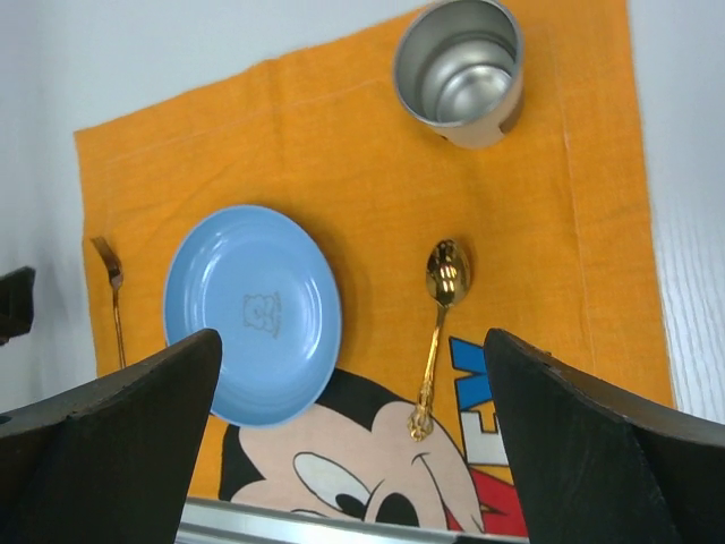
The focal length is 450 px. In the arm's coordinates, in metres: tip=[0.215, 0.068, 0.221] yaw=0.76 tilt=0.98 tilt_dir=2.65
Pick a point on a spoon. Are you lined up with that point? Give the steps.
Spoon: at (446, 271)
Where the gripper would land if lowered straight down: (469, 311)
Gap right in the picture ~ -0.013 m
Gap up in the picture ~ 0.030 m
Picture right, in the arm's axes = (cos(yaw), sin(yaw)) = (cos(0.76), sin(0.76)) = (0.725, 0.689)
Picture up, in the arm's axes = (-sin(yaw), cos(yaw)) = (-0.689, 0.725)
Move = gap right * picture right + gap up * picture up = -0.013 * (0.725, 0.689) + 0.030 * (-0.689, 0.725) = (-0.030, 0.013) m
Goal = tip + move = (0.215, 0.068) + (-0.030, 0.013) = (0.185, 0.081) m
Distance to move = sqrt((-0.030)**2 + 0.013**2) = 0.033 m
Lined up (within 0.02 m)? 0.033 >= 0.02, so no
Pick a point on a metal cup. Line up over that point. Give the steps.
Metal cup: at (459, 57)
Where the gripper would land if lowered straight down: (469, 311)
Gap right in the picture ~ -0.001 m
Gap up in the picture ~ 0.185 m
Picture right, in the arm's axes = (cos(yaw), sin(yaw)) = (cos(0.76), sin(0.76)) = (0.725, 0.689)
Picture up, in the arm's axes = (-sin(yaw), cos(yaw)) = (-0.689, 0.725)
Move = gap right * picture right + gap up * picture up = -0.001 * (0.725, 0.689) + 0.185 * (-0.689, 0.725) = (-0.128, 0.133) m
Goal = tip + move = (0.215, 0.068) + (-0.128, 0.133) = (0.087, 0.201) m
Distance to move = sqrt((-0.128)**2 + 0.133**2) = 0.185 m
Lined up already (within 0.02 m)? 0.185 >= 0.02, so no
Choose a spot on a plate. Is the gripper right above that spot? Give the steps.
Plate: at (250, 278)
Where the gripper would land if lowered straight down: (469, 311)
Gap right in the picture ~ -0.204 m
Gap up in the picture ~ 0.027 m
Picture right, in the arm's axes = (cos(yaw), sin(yaw)) = (cos(0.76), sin(0.76)) = (0.725, 0.689)
Picture up, in the arm's axes = (-sin(yaw), cos(yaw)) = (-0.689, 0.725)
Move = gap right * picture right + gap up * picture up = -0.204 * (0.725, 0.689) + 0.027 * (-0.689, 0.725) = (-0.167, -0.121) m
Goal = tip + move = (0.215, 0.068) + (-0.167, -0.121) = (0.048, -0.053) m
Distance to move = sqrt((-0.167)**2 + (-0.121)**2) = 0.206 m
Lined up (within 0.02 m)? 0.206 >= 0.02, so no
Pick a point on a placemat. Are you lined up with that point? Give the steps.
Placemat: at (308, 136)
Where the gripper would land if lowered straight down: (469, 311)
Gap right in the picture ~ -0.140 m
Gap up in the picture ~ 0.153 m
Picture right, in the arm's axes = (cos(yaw), sin(yaw)) = (cos(0.76), sin(0.76)) = (0.725, 0.689)
Picture up, in the arm's axes = (-sin(yaw), cos(yaw)) = (-0.689, 0.725)
Move = gap right * picture right + gap up * picture up = -0.140 * (0.725, 0.689) + 0.153 * (-0.689, 0.725) = (-0.207, 0.014) m
Goal = tip + move = (0.215, 0.068) + (-0.207, 0.014) = (0.008, 0.082) m
Distance to move = sqrt((-0.207)**2 + 0.014**2) = 0.207 m
Lined up (within 0.02 m)? 0.207 >= 0.02, so no
